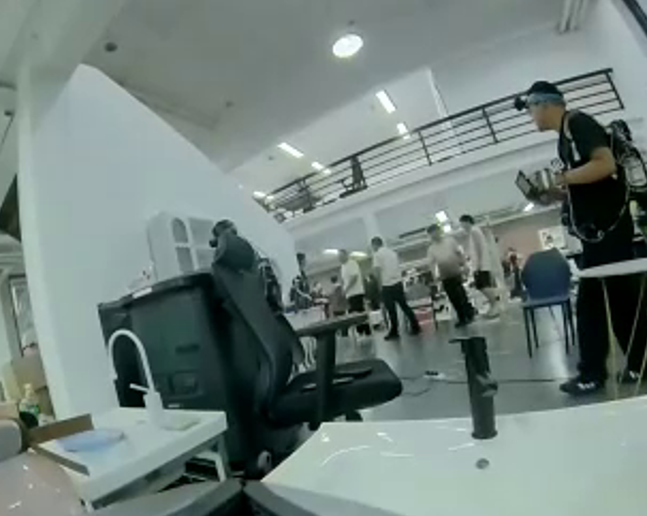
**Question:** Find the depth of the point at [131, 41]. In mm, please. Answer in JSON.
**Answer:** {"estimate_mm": 4059}

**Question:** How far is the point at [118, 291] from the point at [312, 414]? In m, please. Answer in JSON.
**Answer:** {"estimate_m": 1.917}

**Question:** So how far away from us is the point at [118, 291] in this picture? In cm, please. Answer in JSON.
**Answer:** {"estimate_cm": 213.0}

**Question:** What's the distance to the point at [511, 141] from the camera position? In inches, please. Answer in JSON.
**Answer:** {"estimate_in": 194.4}

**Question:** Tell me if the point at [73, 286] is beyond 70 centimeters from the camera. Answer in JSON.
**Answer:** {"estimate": true}

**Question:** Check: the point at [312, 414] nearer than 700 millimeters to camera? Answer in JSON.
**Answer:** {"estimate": false}

